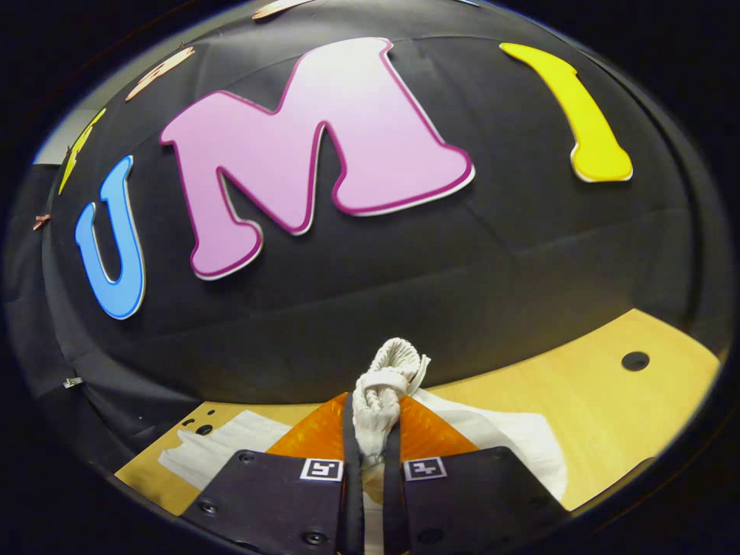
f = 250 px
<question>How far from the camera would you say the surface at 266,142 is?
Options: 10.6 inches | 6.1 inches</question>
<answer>10.6 inches</answer>
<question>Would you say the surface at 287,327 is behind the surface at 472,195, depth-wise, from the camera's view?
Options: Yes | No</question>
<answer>Yes</answer>
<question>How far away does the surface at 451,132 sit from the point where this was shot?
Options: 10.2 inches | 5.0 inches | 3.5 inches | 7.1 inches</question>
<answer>10.2 inches</answer>
